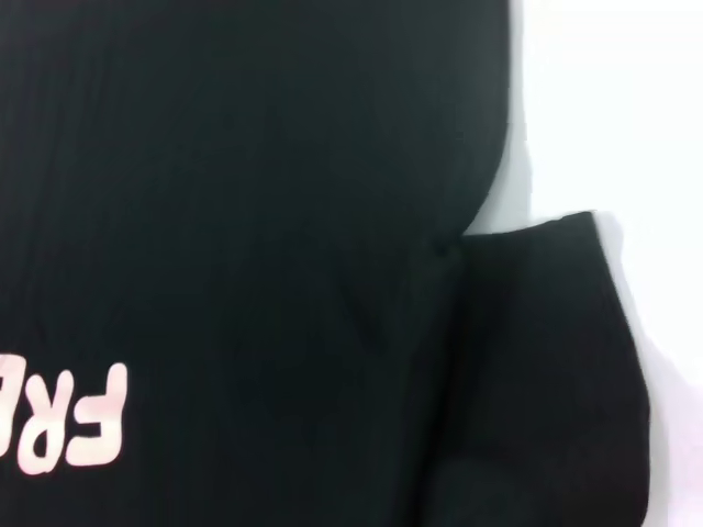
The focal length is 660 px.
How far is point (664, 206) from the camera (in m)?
0.23
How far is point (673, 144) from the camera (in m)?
0.24
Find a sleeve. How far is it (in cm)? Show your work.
Position in the image: (549, 362)
Edge pixels: (449, 369), (642, 369)
Apparent size = 642 - 449 = 193 px
Physical size ≈ 6.6 cm
Depth = focal length · physical size / apparent size = 660 · 6.6 / 193 = 22.6 cm
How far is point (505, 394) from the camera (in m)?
0.24
